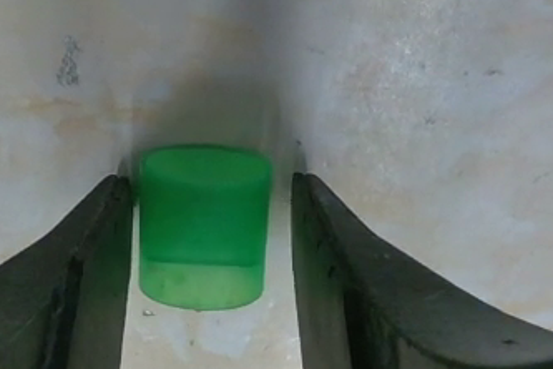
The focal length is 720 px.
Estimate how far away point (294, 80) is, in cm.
14.1
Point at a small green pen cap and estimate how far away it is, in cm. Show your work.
Pixel: (205, 223)
Opposite edges: (204, 145), (204, 309)
Span in pixels = 309 - 145 = 164 px
Real span: about 3.3 cm
Depth = focal length * real span / span in pixels = 720 * 3.3 / 164 = 14.5 cm
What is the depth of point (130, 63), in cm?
14.0
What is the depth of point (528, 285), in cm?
16.5
